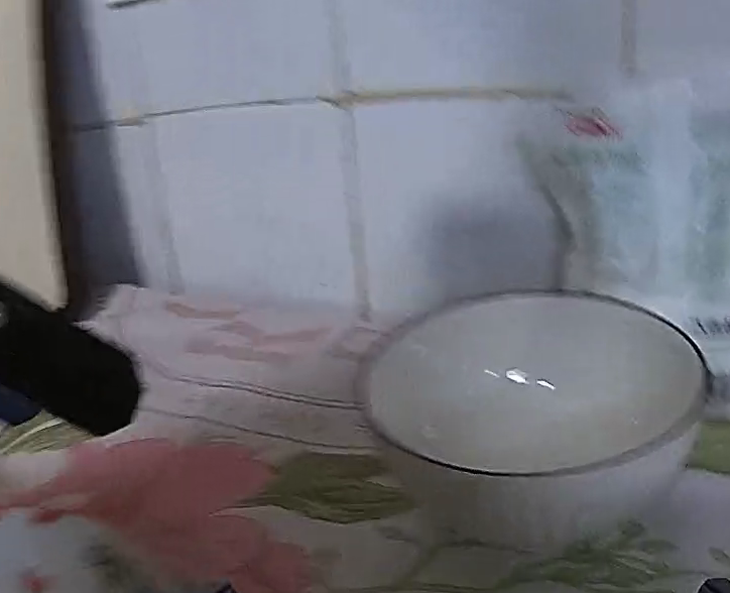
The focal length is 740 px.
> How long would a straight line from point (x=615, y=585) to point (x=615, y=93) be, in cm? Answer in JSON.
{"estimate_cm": 21.1}
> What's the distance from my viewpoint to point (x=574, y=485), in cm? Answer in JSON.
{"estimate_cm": 20.6}
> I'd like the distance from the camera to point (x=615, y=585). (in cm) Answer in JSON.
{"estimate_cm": 21.1}
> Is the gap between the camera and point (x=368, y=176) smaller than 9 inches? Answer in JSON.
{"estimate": false}
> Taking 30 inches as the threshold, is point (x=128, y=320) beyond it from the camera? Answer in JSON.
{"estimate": false}
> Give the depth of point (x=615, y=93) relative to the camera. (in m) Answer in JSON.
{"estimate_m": 0.313}
